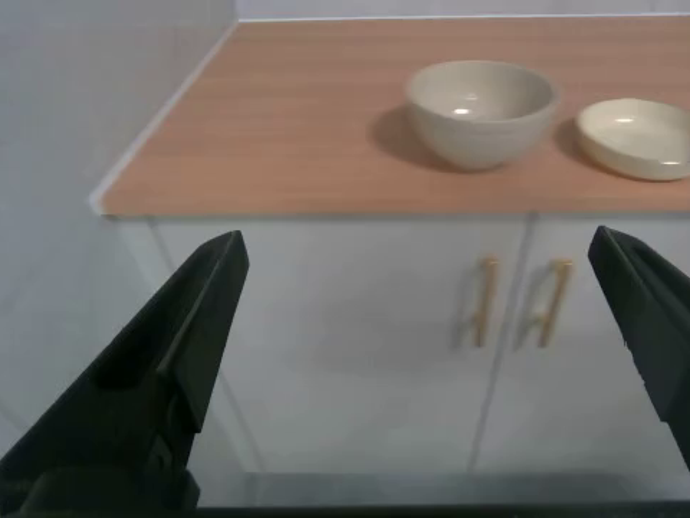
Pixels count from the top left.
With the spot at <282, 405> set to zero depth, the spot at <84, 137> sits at -33.3 cm.
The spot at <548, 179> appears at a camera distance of 43.1 cm.
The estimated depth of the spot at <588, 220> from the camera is 44.1 cm.
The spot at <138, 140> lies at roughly 48.6 cm from the camera.
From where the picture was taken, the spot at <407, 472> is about 93.7 cm away.
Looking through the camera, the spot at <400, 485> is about 97.0 cm away.
